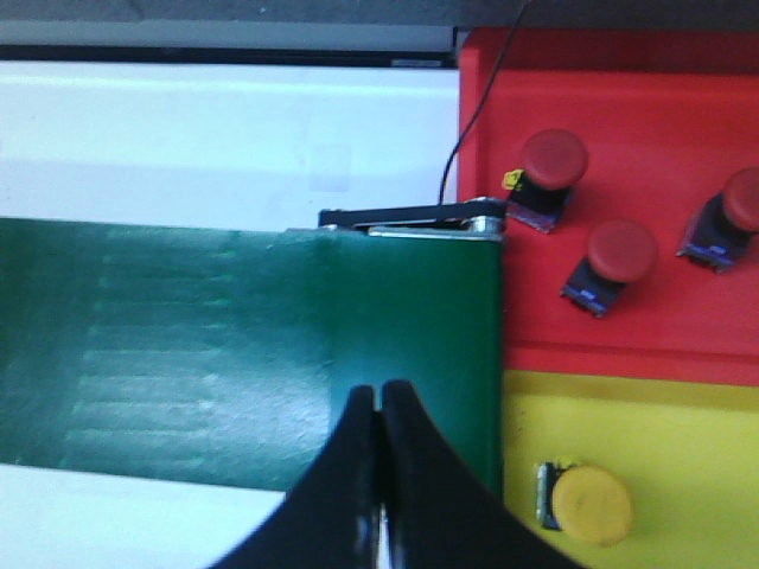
**Which half of the picture (left or right) would you mask so that the red tray at pixel 659,103 stays visible?**
left

**Would turning the camera left swing it away from or toward the adjoining yellow tray at pixel 681,441?**
away from

**To spot the yellow button at pixel 591,503 near the end of an edge-to-edge sweep of the photo, should the sweep begin at the right or left edge?**
left

